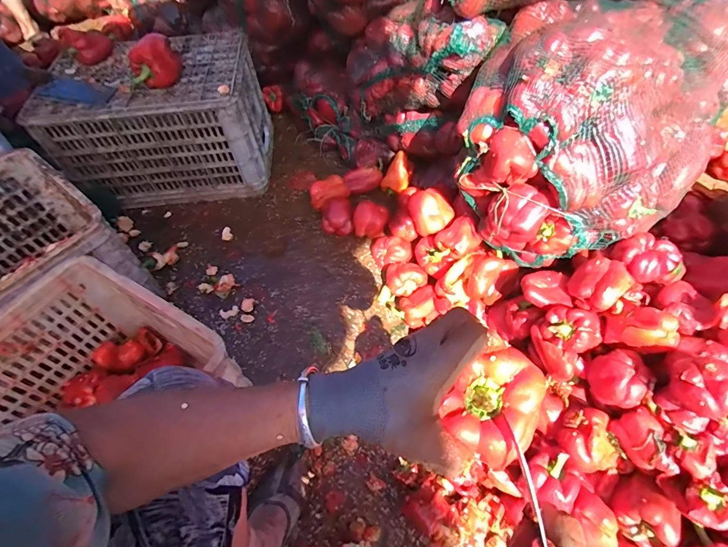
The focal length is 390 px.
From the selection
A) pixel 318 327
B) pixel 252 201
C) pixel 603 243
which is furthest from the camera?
pixel 252 201

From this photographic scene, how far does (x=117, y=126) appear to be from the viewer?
3.004ft

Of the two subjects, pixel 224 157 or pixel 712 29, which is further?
pixel 224 157

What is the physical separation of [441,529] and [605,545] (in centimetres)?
23.2

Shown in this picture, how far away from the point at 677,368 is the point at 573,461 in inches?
7.77

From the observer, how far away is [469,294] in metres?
0.815

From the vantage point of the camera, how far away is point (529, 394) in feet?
0.953

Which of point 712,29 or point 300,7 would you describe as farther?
point 300,7

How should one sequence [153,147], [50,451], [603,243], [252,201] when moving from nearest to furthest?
[50,451], [603,243], [153,147], [252,201]

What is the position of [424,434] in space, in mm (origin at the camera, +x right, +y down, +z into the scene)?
(44, 117, 282)

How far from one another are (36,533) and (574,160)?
2.296 ft

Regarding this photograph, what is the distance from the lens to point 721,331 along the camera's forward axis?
0.557m

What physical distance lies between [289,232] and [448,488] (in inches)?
27.70

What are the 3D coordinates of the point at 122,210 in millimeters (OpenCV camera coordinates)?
(-688, -180, 1103)

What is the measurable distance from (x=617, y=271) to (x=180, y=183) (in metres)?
1.062

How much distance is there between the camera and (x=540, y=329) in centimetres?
67.3

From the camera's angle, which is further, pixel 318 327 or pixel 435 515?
pixel 318 327

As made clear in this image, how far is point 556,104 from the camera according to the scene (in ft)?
1.856

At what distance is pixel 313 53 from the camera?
1206 millimetres

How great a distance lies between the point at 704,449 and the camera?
1.698ft

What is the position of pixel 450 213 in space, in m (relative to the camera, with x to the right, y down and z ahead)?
(0.192, -0.133, 0.865)

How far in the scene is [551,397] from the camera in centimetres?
66.0

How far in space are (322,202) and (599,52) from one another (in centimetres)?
65.5
